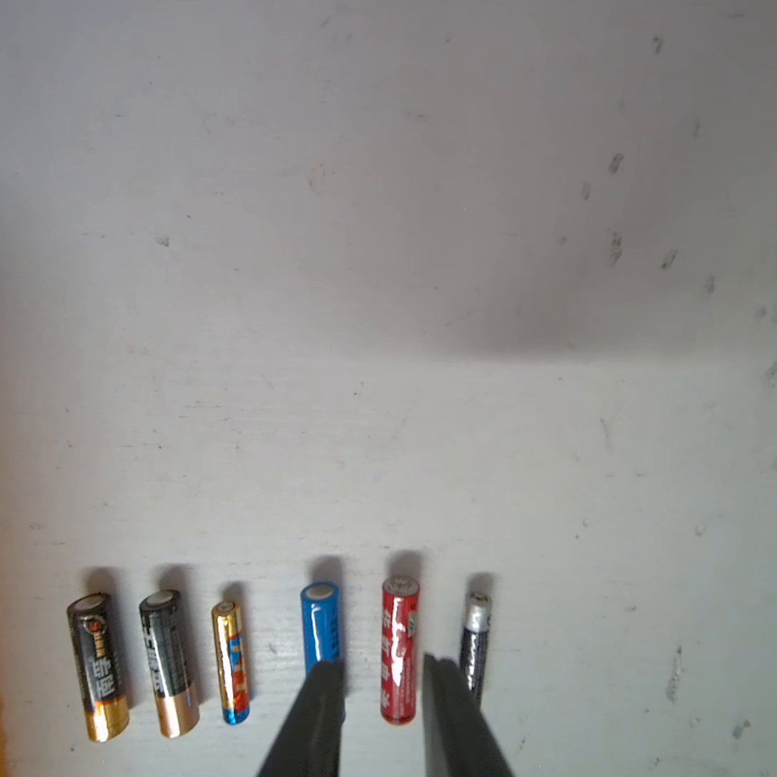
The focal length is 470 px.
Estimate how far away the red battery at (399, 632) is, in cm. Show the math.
Physical size ≈ 5.0 cm
Edges: (398, 724), (400, 575)
Size in pixels = √((400 − 398)² + (724 − 575)²) = 149 px
Depth = focal length × physical size ÷ size in pixels = 470 × 5.0 ÷ 149 = 15.8 cm
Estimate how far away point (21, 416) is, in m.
0.168
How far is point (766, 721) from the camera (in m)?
0.177
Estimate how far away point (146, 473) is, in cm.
17.0
